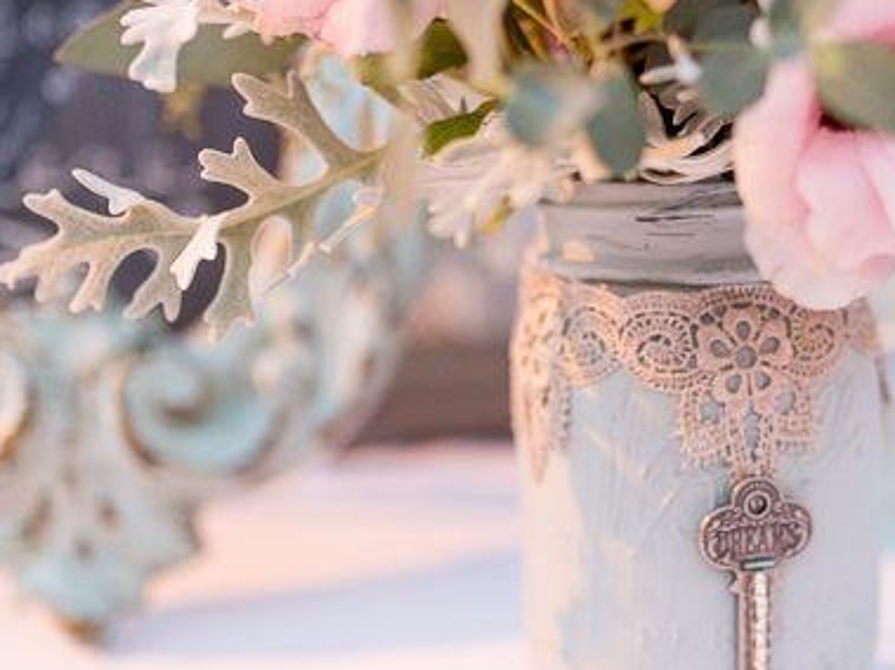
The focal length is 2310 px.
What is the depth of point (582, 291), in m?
0.524
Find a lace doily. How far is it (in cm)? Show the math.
Location: (678, 357)
Opposite edges: (513, 357), (872, 352)
Apparent span = sqrt((872 - 513)^2 + (357 - 352)^2) = 359 px
Real span: about 8.0 cm
Distance = focal length * real span / apparent span = 2310 * 8.0 / 359 = 51.5 cm
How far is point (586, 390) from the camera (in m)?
0.522
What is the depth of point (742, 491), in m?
0.517
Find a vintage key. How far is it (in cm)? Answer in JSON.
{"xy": [754, 567], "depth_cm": 52.1}
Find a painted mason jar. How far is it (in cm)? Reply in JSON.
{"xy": [693, 491], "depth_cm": 51.7}
